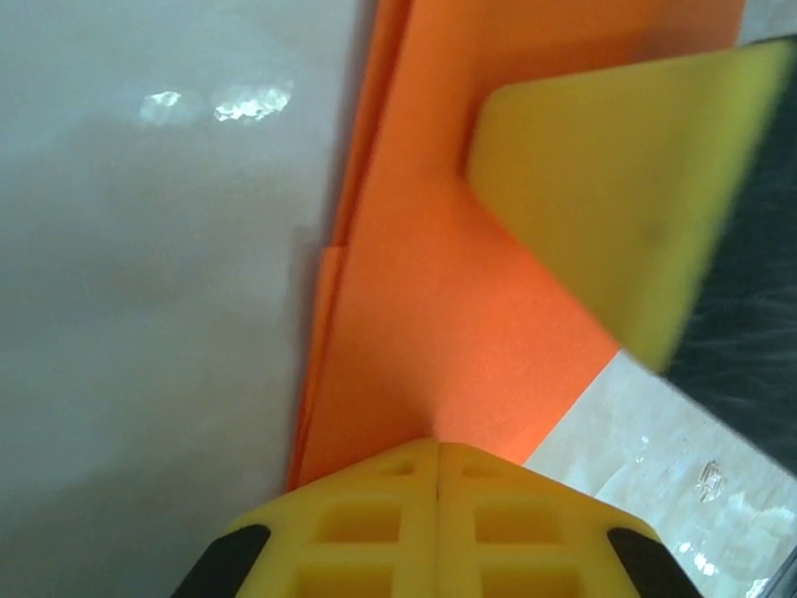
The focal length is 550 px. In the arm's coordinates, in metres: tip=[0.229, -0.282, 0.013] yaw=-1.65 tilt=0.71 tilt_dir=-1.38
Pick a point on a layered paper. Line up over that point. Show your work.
Layered paper: pixel (458, 308)
Going straight down, the gripper lands at: (432, 463)
Error right in the image ≈ 0.006 m
Error up in the image ≈ 0.028 m
Image right, in the arm's axes = (cos(yaw), sin(yaw)) = (cos(-1.65), sin(-1.65)) = (-0.079, -0.997)
Image up, in the arm's axes = (-sin(yaw), cos(yaw)) = (0.997, -0.079)
Move = error right · image right + error up · image up = 0.006 · (-0.079, -0.997) + 0.028 · (0.997, -0.079) = (0.027, -0.008) m
Goal = tip + move = (0.229, -0.282) + (0.027, -0.008) = (0.256, -0.290) m
Distance to move = √(0.027² + (-0.008)²) = 0.028 m
Lined up before the move (within 0.02 m)? 0.028 ≥ 0.02, so no
